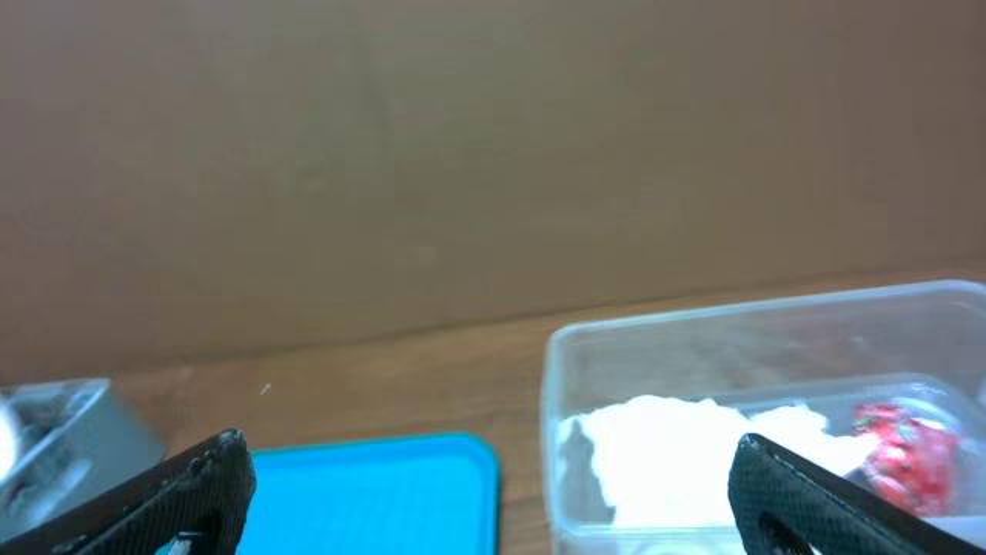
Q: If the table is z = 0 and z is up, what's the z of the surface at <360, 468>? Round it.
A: It's 0 centimetres up.
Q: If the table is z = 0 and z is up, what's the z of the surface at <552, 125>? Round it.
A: Its height is 23 centimetres.
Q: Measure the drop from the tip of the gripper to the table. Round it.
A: I'd estimate 29 centimetres.
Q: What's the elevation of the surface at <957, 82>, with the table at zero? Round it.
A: Its height is 19 centimetres.
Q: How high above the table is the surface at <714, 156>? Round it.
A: Its height is 17 centimetres.
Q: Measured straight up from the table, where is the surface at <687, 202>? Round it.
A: It's 12 centimetres up.
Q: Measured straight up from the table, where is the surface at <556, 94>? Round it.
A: Its height is 26 centimetres.
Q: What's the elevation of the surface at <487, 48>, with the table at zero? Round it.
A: It's 32 centimetres up.
